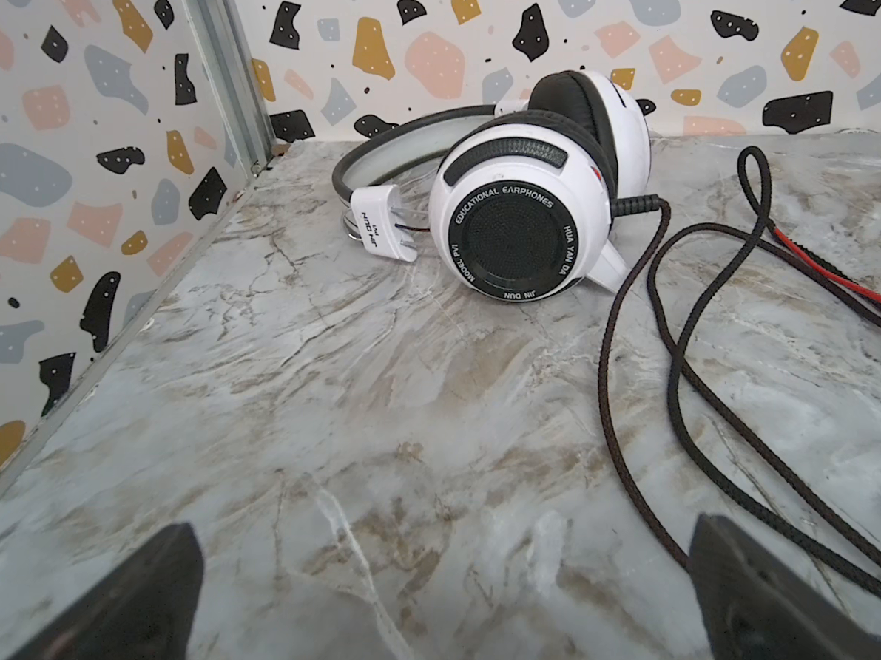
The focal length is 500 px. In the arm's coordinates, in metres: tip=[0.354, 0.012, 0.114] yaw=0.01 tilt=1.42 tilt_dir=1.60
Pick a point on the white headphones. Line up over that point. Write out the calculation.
White headphones: pixel (531, 211)
Where the gripper would land: below the picture
Offset right in the picture ≈ 0.042 m
Offset up in the picture ≈ 0.166 m
Picture right, in the arm's axes = (cos(yaw), sin(yaw)) = (cos(0.01), sin(0.01)) = (1.000, 0.010)
Picture up, in the arm's axes = (-sin(yaw), cos(yaw)) = (-0.010, 1.000)
Move = offset right × picture right + offset up × picture up = 0.042 × (1.000, 0.010) + 0.166 × (-0.010, 1.000) = (0.040, 0.166) m
New position = tip + move = (0.354, 0.012) + (0.040, 0.166) = (0.394, 0.178) m
Distance to move = √(0.040² + 0.166²) = 0.171 m
Already lined up (within 0.02 m)? 0.171 ≥ 0.02, so no
